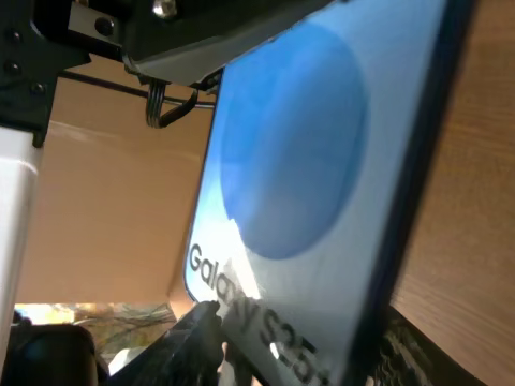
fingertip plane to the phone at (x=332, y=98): 0.6 centimeters
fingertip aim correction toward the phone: right by 0.7 centimeters; up by 5.8 centimeters
